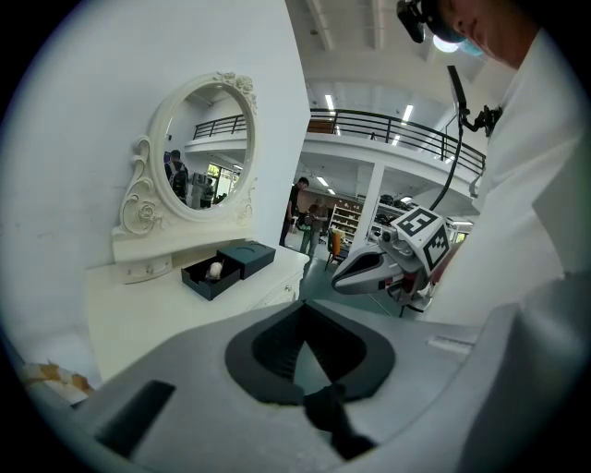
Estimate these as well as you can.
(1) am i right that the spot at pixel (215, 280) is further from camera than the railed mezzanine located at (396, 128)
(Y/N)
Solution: N
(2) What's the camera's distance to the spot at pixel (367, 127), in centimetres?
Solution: Somewhere near 251 cm.
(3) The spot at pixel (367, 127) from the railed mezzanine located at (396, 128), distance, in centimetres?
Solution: Looks like 66 cm.
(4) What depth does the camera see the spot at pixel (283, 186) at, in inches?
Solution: Estimated at 47 in.
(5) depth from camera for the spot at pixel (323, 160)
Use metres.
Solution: Its depth is about 3.29 m.
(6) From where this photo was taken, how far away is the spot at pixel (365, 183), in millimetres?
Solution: 3922 mm, roughly.
